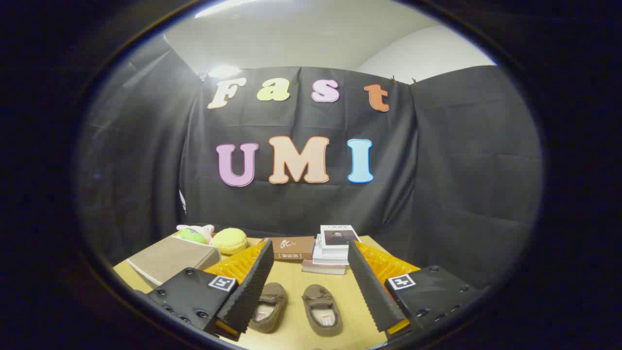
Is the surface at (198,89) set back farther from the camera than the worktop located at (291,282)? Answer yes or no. yes
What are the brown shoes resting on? The brown shoes are resting on the light wooden table.
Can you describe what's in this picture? A gripper with yellow and black fingers reaches over a table holding a pair of brown shoes, some boxes or books and a few colourful items, with large letters hung on black cloth behind.
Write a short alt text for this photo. Fisheye view of a gripper over a table with small shoes, boxes and soft toys, in front of a black curtain with colourful letters.
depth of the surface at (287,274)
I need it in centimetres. 50.7 centimeters
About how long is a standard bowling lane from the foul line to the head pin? About 18 metres (60 feet)
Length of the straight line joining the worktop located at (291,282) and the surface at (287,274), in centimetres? 5.1 centimeters
